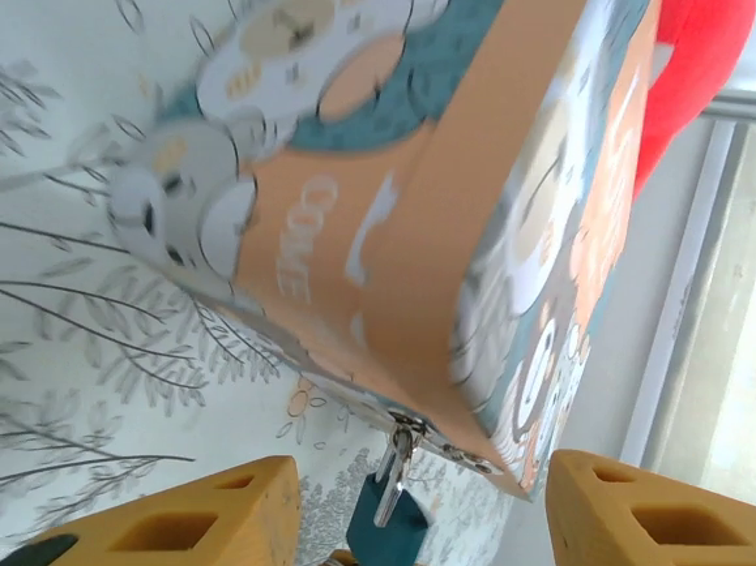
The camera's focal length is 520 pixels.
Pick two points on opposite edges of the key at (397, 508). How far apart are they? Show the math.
True span ≈ 2.3 cm
Opposite edges: (359, 496), (428, 519)
Span in pixels = √((428 - 359)² + (519 - 496)²) = 73 px
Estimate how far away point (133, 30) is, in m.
0.090
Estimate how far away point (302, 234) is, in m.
0.074
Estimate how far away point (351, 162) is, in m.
0.076
